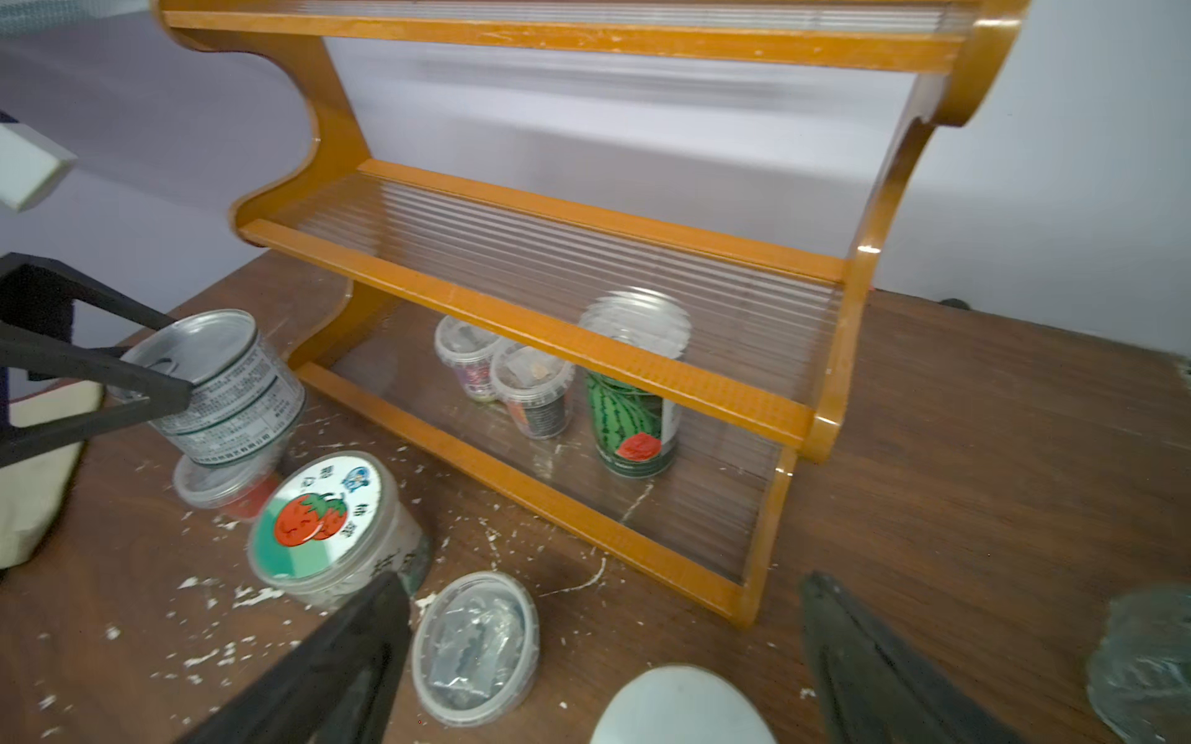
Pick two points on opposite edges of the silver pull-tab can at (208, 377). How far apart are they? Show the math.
Physical size: about 9.8 cm
Edges: (173, 324), (258, 454)
Size in the image = sqrt((258 - 173)^2 + (454 - 324)^2) = 155 px
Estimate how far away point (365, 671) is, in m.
0.08
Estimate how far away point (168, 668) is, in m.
0.29
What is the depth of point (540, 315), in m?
0.26
